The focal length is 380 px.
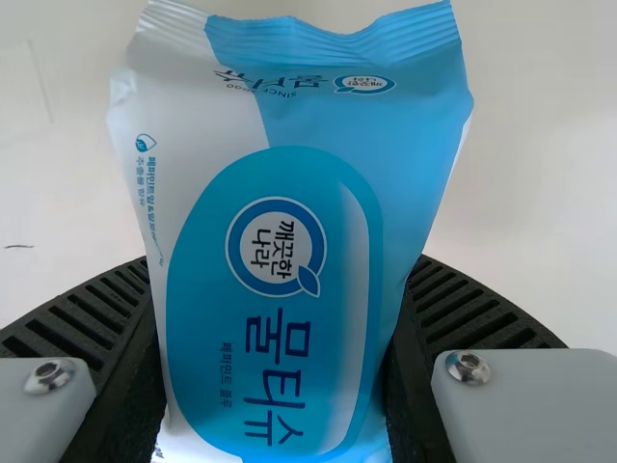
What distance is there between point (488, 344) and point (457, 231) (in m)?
0.132

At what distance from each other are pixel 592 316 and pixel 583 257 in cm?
3.1

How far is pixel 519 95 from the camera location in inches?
7.20

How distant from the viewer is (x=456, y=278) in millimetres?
94

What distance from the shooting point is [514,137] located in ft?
0.609

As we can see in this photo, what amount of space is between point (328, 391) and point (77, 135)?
23.4 cm

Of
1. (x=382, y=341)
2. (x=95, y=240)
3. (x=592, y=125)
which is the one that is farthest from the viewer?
(x=95, y=240)

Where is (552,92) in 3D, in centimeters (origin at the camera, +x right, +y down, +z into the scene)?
(11.7, -6.7, 18.0)

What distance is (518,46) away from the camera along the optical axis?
0.591 feet

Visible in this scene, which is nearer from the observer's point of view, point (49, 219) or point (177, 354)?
point (177, 354)

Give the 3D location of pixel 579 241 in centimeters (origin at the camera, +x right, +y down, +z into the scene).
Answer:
(13.4, 0.5, 18.6)

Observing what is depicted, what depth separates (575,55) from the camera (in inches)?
6.93

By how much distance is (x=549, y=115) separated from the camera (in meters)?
0.181

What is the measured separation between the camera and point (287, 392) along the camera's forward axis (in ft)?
0.260

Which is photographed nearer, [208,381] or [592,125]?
[208,381]

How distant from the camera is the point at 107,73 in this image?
22.4cm
